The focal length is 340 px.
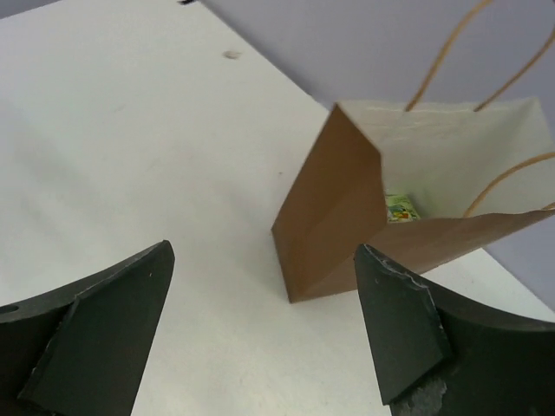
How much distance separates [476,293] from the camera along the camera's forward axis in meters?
0.526

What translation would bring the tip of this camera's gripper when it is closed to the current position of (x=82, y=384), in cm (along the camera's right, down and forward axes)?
(-4.1, 2.5, -6.8)

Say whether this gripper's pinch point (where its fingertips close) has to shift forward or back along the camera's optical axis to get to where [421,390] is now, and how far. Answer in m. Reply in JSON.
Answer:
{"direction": "back", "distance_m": 0.067}

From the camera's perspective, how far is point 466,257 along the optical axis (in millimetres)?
551

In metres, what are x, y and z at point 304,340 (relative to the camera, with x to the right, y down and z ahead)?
(0.035, 0.165, 0.439)

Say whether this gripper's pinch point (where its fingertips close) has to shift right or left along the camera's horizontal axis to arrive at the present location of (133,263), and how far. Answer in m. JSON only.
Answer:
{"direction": "left", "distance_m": 0.042}

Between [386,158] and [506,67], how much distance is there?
197mm

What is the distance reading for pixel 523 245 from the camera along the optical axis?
52.5cm

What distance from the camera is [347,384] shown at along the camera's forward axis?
1.398 ft

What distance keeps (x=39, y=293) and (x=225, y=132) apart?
13.34 inches

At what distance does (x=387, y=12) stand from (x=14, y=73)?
0.560m

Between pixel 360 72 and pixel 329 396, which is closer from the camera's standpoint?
pixel 329 396

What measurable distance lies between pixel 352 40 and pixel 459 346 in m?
0.543

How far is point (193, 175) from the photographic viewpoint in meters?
0.507

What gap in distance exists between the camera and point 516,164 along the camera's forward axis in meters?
0.331

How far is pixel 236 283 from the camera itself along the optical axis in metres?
0.451

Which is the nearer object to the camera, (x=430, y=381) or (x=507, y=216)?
(x=430, y=381)

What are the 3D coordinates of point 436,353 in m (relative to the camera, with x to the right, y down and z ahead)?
(0.035, 0.031, 0.075)

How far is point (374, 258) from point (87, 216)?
433 millimetres

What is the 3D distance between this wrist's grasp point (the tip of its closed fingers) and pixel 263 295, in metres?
0.317

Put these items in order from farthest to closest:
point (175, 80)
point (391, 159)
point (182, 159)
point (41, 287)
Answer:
point (175, 80) > point (182, 159) > point (41, 287) > point (391, 159)

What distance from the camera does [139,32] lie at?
607 millimetres

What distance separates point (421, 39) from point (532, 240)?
341 millimetres

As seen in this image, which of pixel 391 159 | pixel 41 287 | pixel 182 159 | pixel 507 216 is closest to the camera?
pixel 507 216

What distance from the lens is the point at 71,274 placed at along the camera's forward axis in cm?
41.2

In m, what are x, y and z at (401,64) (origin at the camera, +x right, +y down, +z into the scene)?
(0.179, -0.216, 0.489)

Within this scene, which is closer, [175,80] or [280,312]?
[280,312]
